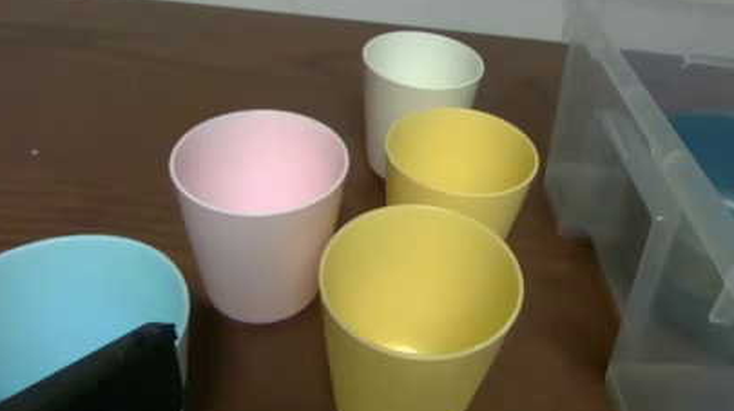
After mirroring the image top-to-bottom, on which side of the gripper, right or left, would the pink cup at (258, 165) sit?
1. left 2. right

1

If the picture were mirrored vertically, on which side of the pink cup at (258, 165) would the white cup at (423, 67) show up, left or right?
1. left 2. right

2

